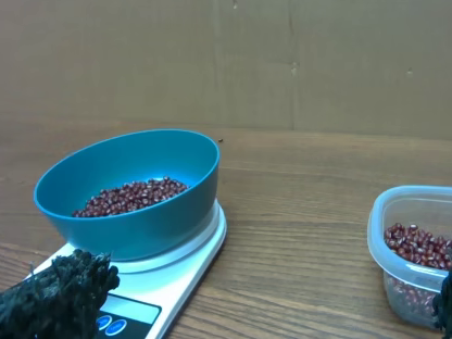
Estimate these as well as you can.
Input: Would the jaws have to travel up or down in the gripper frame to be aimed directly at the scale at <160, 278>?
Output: down
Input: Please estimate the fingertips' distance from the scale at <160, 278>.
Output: 25.6 cm
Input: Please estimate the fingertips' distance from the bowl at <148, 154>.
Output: 35.5 cm
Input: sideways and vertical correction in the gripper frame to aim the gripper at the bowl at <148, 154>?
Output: 15.7 cm to the left / 11.5 cm down
